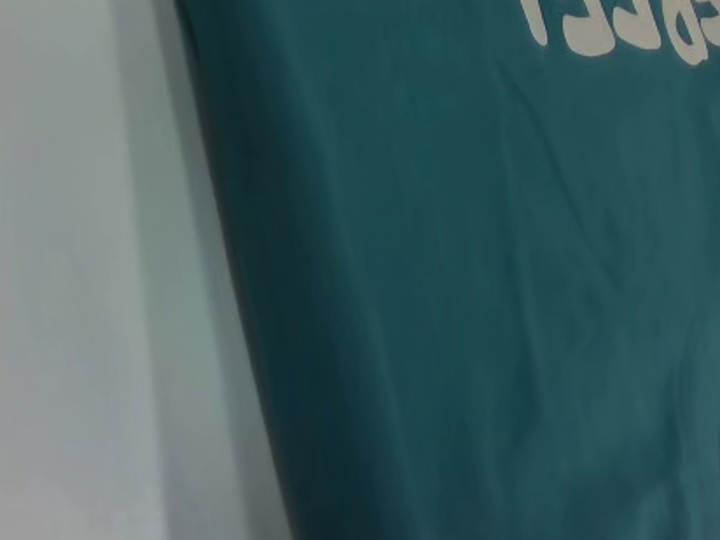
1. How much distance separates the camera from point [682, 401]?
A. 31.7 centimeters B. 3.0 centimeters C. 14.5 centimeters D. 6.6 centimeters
A
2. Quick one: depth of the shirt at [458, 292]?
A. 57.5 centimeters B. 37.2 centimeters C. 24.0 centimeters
C
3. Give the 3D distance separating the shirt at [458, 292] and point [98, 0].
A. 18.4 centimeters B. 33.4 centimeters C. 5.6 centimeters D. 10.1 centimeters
D
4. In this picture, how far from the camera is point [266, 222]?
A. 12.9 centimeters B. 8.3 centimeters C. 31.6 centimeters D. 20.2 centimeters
D
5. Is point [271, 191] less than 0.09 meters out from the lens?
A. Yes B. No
B
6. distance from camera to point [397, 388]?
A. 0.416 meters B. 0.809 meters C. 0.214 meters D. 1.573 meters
C
